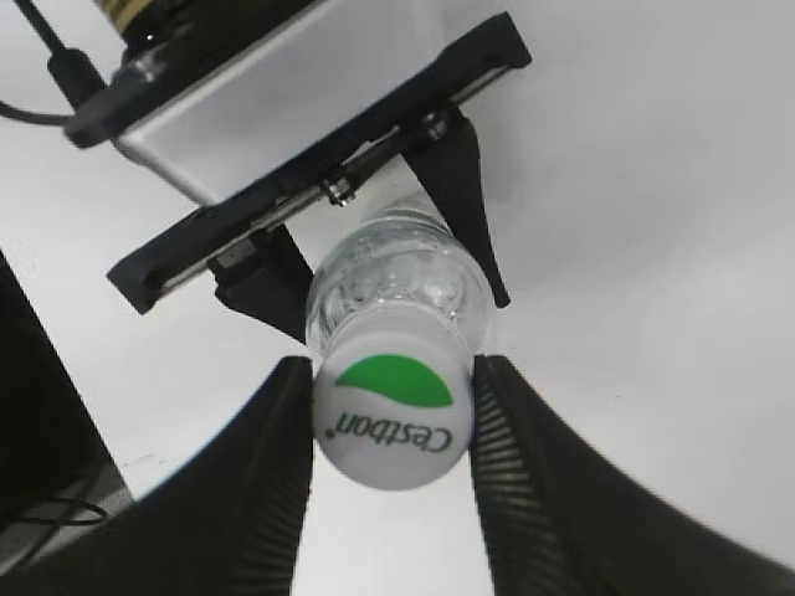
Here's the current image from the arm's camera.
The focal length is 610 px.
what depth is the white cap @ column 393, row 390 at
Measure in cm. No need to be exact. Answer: 11
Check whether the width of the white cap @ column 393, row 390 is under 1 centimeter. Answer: No
